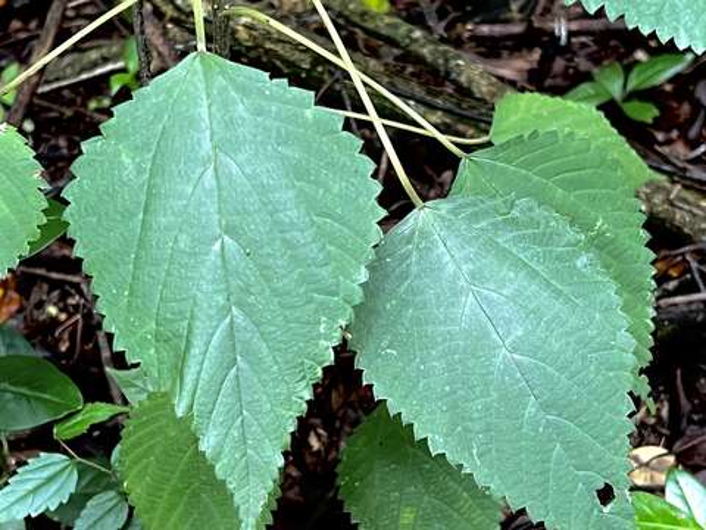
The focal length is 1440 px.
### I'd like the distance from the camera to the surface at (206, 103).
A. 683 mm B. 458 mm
B

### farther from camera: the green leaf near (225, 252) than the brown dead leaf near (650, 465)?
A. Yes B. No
B

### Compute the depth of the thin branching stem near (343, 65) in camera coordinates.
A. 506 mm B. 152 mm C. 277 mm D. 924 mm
A

